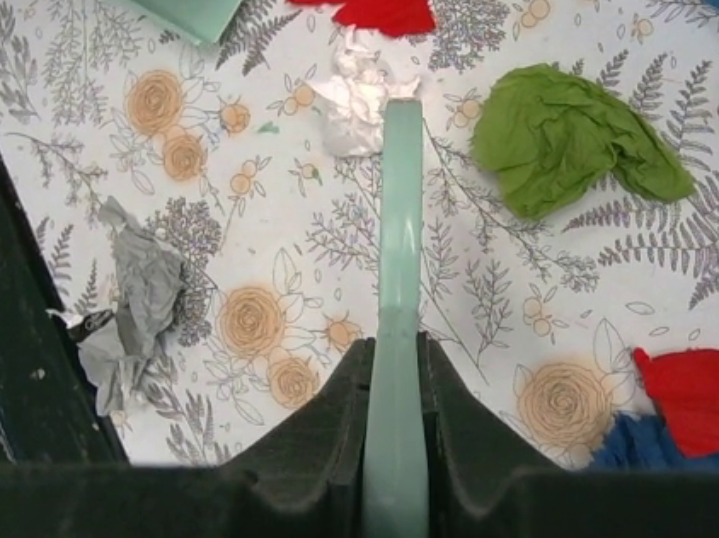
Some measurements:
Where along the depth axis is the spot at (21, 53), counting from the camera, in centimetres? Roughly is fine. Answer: 45 centimetres.
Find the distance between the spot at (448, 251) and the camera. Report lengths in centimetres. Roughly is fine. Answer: 34 centimetres.
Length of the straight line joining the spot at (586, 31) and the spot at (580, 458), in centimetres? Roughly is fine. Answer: 21 centimetres.
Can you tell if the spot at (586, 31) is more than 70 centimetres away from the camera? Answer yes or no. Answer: No.
